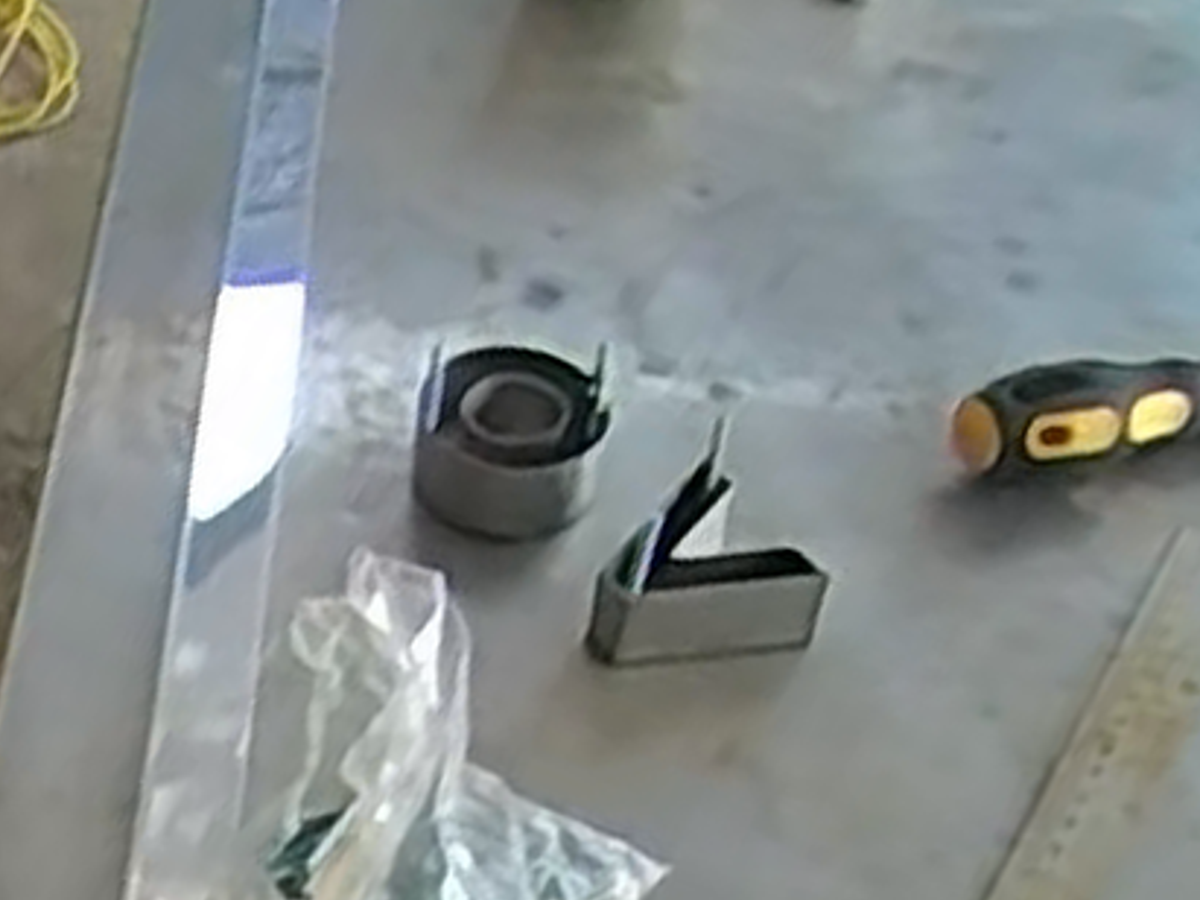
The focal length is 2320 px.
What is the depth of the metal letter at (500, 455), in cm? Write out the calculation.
Edge pixels: (412, 445), (604, 445)
Physical size ≈ 5.6 cm
Size in the image = 604 - 412 = 192 px
Depth = focal length × physical size / size in the image = 2320 × 5.6 / 192 = 67.7 cm
